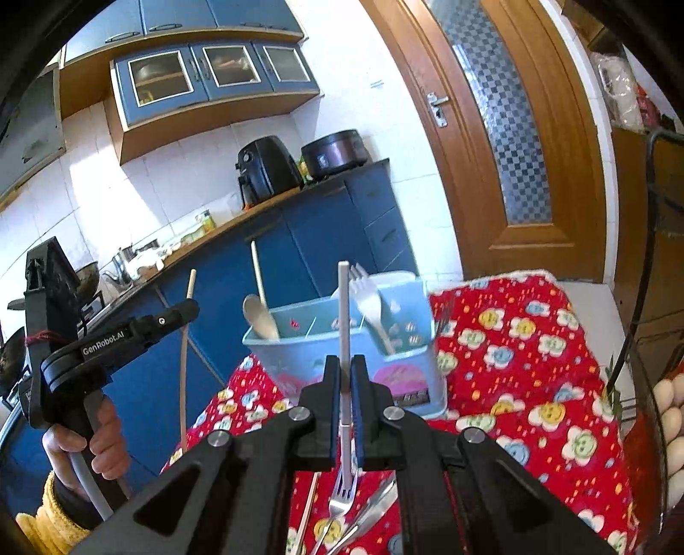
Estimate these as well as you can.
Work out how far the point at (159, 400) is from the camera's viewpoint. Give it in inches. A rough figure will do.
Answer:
That's 21 inches.
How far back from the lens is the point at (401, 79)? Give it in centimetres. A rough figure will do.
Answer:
Close to 94 centimetres.
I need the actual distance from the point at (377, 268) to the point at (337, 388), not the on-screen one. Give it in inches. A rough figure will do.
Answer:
About 46 inches apart.
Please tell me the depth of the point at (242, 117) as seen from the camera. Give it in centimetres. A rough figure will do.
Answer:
108 centimetres.
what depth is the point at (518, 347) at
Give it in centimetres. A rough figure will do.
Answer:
I'd say 27 centimetres.
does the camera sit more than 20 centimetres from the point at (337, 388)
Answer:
no
